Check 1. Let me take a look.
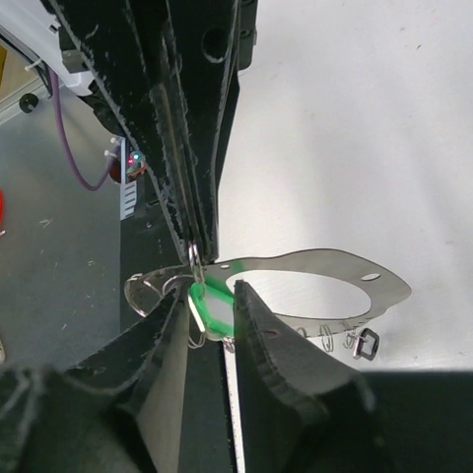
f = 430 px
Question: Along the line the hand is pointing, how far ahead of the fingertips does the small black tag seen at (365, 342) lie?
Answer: 8.5 centimeters forward.

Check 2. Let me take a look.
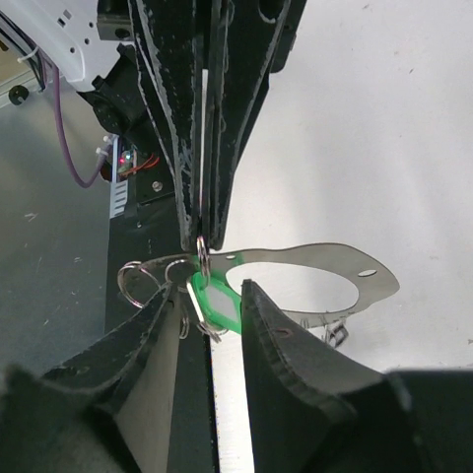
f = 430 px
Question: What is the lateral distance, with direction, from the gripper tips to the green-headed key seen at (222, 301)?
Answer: That's 0.5 centimeters right.

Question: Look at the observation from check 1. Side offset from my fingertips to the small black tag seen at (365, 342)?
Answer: 13.4 centimeters right.

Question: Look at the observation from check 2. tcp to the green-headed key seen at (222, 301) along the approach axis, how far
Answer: 1.1 centimeters in the pointing direction.

